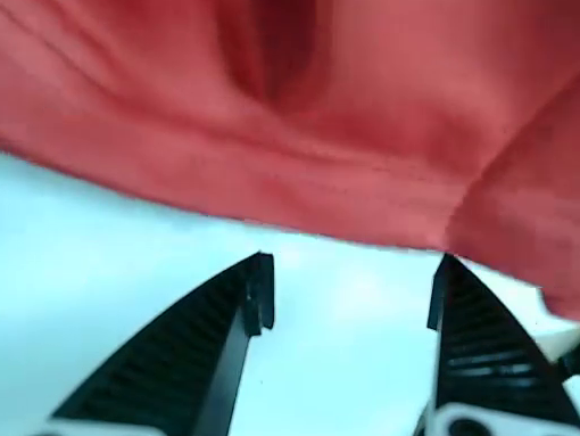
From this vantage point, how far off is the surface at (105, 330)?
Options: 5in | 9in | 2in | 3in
5in
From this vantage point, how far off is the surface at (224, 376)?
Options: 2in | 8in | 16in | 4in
4in
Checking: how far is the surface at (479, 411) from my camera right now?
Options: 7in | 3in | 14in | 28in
3in
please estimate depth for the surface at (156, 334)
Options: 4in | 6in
4in
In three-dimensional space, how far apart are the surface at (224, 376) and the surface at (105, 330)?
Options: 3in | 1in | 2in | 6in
2in
